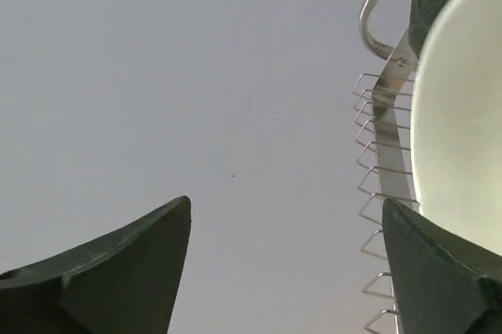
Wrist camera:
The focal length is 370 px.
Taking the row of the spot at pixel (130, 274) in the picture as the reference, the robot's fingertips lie above it.
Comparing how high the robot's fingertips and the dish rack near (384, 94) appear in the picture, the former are lower.
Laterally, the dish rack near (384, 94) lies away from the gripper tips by 9.8cm right.
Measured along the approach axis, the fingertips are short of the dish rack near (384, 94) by 24.0cm.
